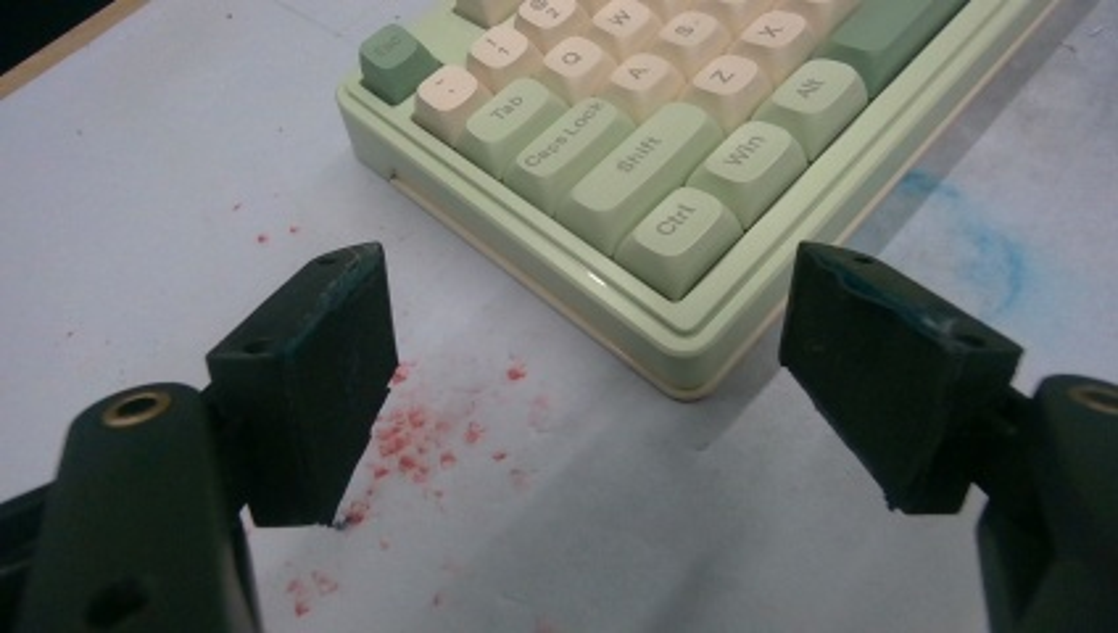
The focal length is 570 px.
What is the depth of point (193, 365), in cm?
17.0
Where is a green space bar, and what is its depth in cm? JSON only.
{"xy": [889, 27], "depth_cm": 13.4}
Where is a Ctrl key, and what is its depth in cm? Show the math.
Location: (689, 230)
Endpoints: (643, 279), (718, 201)
Apparent span = √((718 − 643)² + (279 − 201)²) = 108 px
Actual span ≈ 2.2 cm
Distance from the camera = focal length × actual span / apparent span = 570 × 2.2 / 108 = 11.6 cm
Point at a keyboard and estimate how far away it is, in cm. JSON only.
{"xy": [647, 138], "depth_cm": 13.2}
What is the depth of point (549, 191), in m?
0.13
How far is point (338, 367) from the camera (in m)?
0.09
